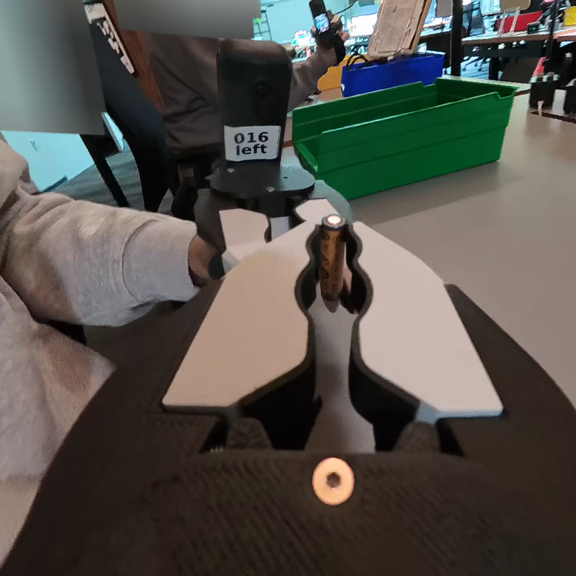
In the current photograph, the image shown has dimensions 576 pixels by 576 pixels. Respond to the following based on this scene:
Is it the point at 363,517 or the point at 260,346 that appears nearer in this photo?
the point at 363,517

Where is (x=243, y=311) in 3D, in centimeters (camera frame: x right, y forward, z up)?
(-1.0, 9.0, -0.5)

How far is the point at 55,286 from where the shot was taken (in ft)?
1.02

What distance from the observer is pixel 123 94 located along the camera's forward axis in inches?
42.50

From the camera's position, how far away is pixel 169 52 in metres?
0.93

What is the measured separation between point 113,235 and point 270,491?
29.7 cm

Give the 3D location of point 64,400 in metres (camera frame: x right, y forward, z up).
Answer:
(-0.137, 0.250, -0.067)

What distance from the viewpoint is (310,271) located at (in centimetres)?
10.5

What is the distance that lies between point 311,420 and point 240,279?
154 millimetres

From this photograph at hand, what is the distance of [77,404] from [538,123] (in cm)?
76.0

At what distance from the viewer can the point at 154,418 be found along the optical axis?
0.07 meters

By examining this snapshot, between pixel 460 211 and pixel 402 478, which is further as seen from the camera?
pixel 460 211

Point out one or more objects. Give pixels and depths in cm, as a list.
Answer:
- green plastic bin (404, 133): 40.5 cm

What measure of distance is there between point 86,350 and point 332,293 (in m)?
0.25

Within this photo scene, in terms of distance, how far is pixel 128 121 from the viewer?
3.324 feet

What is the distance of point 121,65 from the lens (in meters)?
1.19

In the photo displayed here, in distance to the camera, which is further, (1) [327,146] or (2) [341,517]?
(1) [327,146]

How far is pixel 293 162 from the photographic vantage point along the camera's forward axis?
0.65 m
